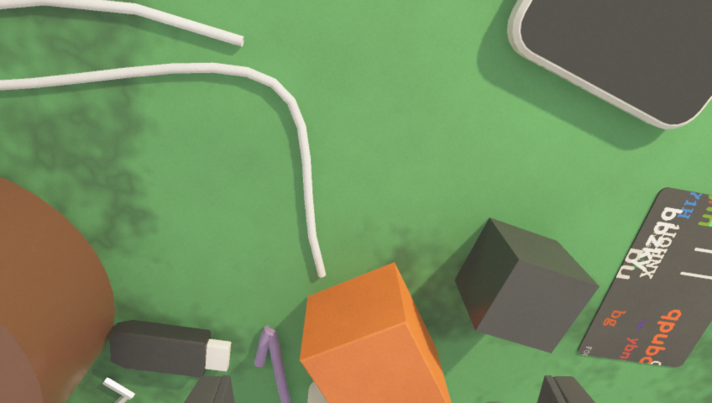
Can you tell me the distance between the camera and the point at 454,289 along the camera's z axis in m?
0.185

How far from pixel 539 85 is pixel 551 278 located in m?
0.067

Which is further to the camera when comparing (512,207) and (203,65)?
(512,207)

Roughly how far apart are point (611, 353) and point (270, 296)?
0.527ft

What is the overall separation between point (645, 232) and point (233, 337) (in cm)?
18.1

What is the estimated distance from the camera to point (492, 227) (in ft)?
0.543

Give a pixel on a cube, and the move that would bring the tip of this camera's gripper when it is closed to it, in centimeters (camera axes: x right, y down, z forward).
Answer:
(522, 286), offset (4.8, -2.5, 2.5)

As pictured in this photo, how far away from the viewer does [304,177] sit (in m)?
0.159

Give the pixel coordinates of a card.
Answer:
(659, 286)

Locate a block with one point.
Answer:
(371, 343)

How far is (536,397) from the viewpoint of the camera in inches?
8.37

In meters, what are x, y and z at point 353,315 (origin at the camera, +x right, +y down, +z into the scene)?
(-0.001, 0.042, 0.159)

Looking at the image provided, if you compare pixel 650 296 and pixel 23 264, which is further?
pixel 650 296

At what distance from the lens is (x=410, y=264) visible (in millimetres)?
179

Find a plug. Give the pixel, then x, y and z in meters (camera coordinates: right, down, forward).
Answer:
(167, 348), at (-0.080, 0.063, 0.182)

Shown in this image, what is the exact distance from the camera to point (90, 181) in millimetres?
160

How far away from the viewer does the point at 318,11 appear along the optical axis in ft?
0.454

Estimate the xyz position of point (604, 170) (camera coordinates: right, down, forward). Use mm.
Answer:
(95, -12, 164)

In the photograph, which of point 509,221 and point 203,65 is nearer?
point 203,65

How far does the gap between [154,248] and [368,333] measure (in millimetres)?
93

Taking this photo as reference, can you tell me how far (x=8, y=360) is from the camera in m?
0.133
